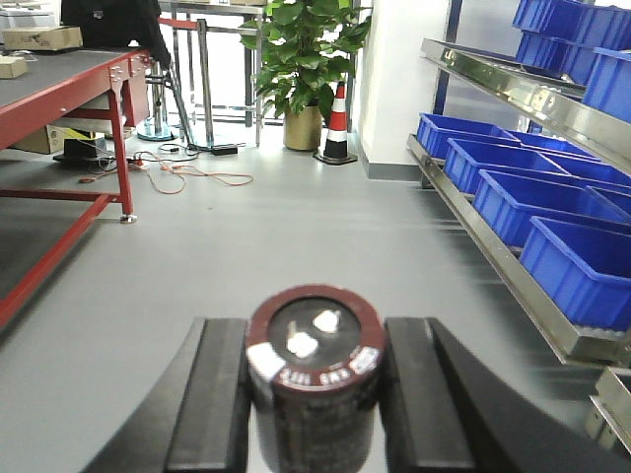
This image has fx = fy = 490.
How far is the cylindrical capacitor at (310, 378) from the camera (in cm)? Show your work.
Real size ≈ 2.3 cm
Edge pixels: (252, 378), (376, 378)
Apparent size = 376 - 252 = 124 px
Distance from the camera = focal length * real size / apparent size = 490 * 2.3 / 124 = 9.1 cm
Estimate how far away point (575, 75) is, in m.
1.972
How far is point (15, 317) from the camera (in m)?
1.733
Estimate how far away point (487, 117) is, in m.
2.846
